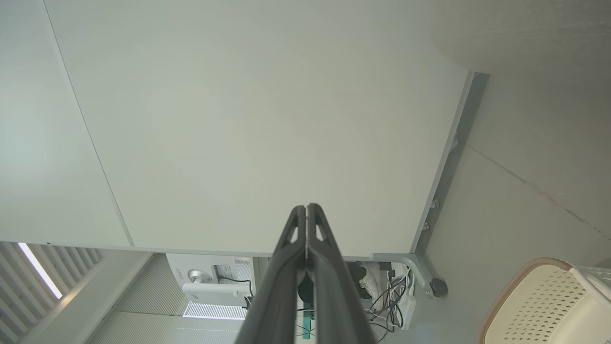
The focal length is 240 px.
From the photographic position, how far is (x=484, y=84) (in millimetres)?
564

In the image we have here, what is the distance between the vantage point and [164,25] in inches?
20.46

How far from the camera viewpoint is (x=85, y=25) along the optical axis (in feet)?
1.708

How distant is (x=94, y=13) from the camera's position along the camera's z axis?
509 millimetres
